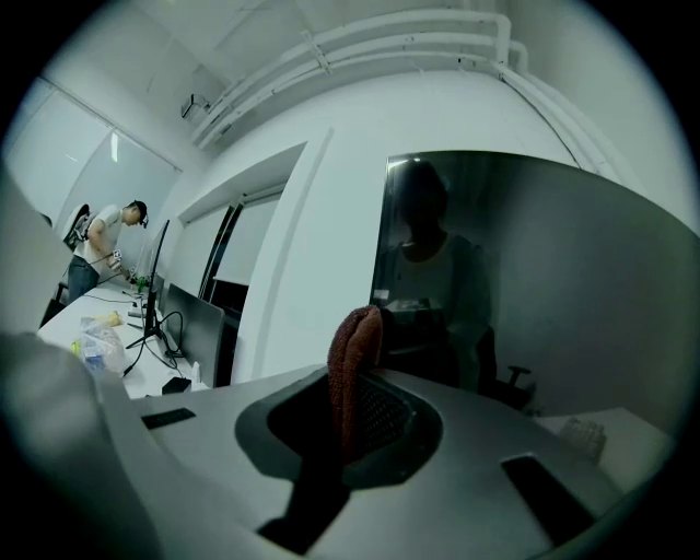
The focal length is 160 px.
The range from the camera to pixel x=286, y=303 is 42.7 centimeters.
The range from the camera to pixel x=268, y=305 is 43.0 centimeters.
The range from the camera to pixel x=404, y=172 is 11.9 centimeters.
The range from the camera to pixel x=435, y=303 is 9.5 centimeters.
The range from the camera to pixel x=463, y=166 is 9.8 centimeters.
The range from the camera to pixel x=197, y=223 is 134.3 centimeters.
